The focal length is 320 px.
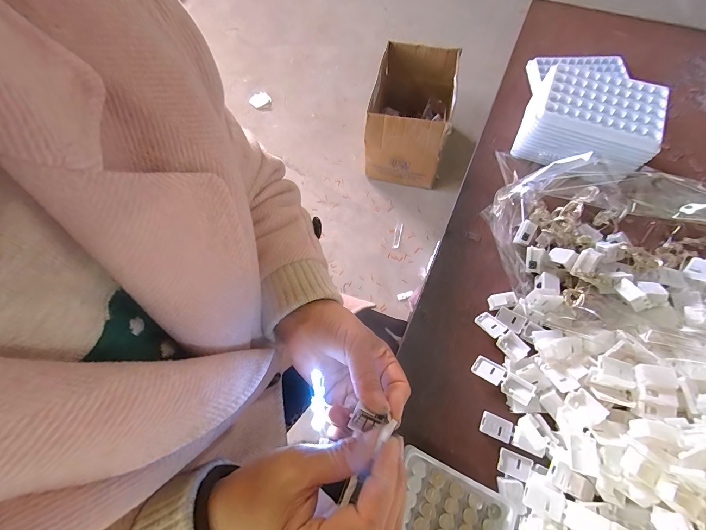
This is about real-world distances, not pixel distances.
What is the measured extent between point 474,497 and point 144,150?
1.166 feet

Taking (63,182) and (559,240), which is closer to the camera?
(63,182)

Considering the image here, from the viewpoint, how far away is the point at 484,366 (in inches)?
12.47

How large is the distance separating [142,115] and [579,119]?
1.373ft

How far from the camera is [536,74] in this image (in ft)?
1.51

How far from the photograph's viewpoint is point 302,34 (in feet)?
5.54

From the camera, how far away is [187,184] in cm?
21.2

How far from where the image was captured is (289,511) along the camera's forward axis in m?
0.18

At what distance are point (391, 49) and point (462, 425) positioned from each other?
1247 mm

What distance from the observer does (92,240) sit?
16.1 centimetres

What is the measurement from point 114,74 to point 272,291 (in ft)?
0.61

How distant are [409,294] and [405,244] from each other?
19.6 cm

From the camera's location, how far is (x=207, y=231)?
224 millimetres

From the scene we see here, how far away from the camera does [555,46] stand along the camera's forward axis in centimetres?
47.6

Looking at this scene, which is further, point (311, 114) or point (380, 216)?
point (311, 114)

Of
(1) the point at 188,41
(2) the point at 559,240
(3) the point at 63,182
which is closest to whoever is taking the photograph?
(3) the point at 63,182

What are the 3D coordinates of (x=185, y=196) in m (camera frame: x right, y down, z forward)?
(-0.112, -0.045, 0.211)

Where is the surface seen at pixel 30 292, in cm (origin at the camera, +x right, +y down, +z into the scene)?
(-15.3, 1.3, 15.0)

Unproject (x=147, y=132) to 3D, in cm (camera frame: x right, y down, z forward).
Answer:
(-12.8, -8.3, 19.8)

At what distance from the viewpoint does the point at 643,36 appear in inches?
19.18

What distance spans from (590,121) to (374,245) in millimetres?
856

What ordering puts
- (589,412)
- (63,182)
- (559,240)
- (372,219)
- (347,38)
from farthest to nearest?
(347,38), (372,219), (559,240), (589,412), (63,182)

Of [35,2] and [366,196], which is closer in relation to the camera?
[35,2]
